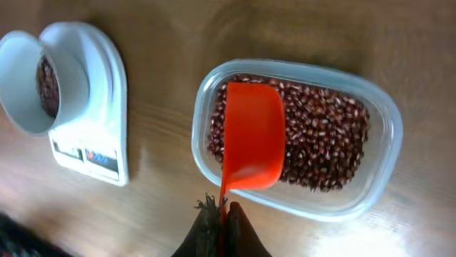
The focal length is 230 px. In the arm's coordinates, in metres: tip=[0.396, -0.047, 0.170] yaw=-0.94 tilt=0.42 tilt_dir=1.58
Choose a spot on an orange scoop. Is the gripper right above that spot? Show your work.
Orange scoop: pixel (253, 135)
Spot straight below the gripper: (280, 130)
Offset right in the picture ≈ 0.007 m (measured parallel to the ground, though from here the point appears left of the landing spot)
Offset up in the picture ≈ 0.030 m (measured parallel to the ground, though from here the point appears below the landing spot)
Picture right, in the arm's axes = (cos(yaw), sin(yaw)) = (cos(-0.94), sin(-0.94)) = (0.590, -0.808)
Picture up, in the arm's axes = (-sin(yaw), cos(yaw)) = (0.808, 0.590)
Move = offset right × picture right + offset up × picture up = 0.007 × (0.590, -0.808) + 0.030 × (0.808, 0.590) = (0.028, 0.012) m
Target = tip + move = (0.396, -0.047) + (0.028, 0.012) = (0.424, -0.035) m
Distance to move = √(0.028² + 0.012²) = 0.030 m
Lined up (within 0.02 m)? 0.030 ≥ 0.02, so no
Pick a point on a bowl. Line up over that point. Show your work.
Bowl: pixel (20, 107)
Spot straight below the gripper: (280, 130)
Offset right in the picture ≈ -0.338 m
Offset up in the picture ≈ 0.020 m
Picture right, in the arm's axes = (cos(yaw), sin(yaw)) = (cos(-0.94), sin(-0.94)) = (0.590, -0.808)
Picture up, in the arm's axes = (-sin(yaw), cos(yaw)) = (0.808, 0.590)
Move = offset right × picture right + offset up × picture up = -0.338 × (0.590, -0.808) + 0.020 × (0.808, 0.590) = (-0.183, 0.285) m
Target = tip + move = (0.396, -0.047) + (-0.183, 0.285) = (0.213, 0.238) m
Distance to move = √((-0.183)² + 0.285²) = 0.339 m
Already lined up (within 0.02 m)? 0.339 ≥ 0.02, so no
